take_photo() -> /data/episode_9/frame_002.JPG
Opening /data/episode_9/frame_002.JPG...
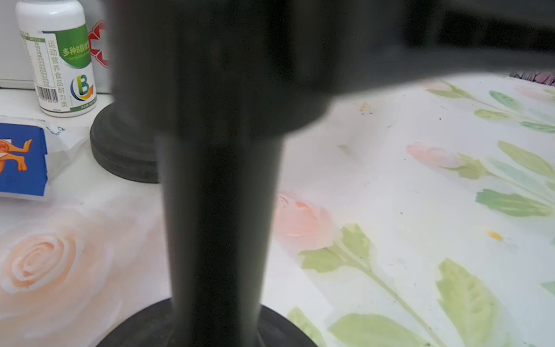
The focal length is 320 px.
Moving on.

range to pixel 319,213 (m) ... 0.23
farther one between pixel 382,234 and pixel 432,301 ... pixel 382,234
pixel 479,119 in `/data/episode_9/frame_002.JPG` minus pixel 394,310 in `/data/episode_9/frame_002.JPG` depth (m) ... 0.21
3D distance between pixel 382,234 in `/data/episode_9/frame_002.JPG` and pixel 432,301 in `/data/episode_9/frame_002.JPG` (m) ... 0.05
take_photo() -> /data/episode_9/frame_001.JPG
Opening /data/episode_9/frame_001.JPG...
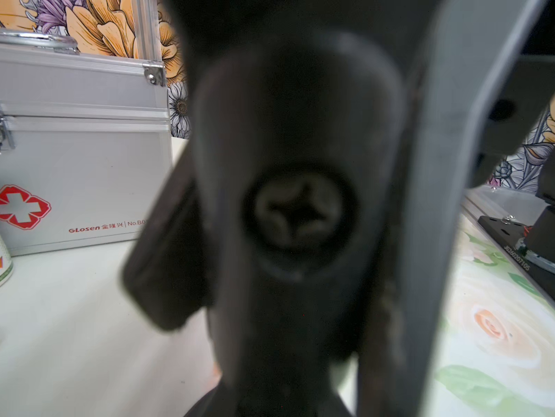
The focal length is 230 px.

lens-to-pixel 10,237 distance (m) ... 0.21
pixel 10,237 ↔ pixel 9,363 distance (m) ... 0.11
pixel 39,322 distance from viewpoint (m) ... 0.17
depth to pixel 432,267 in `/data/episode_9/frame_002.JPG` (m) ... 0.21
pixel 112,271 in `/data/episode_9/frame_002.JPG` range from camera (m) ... 0.16
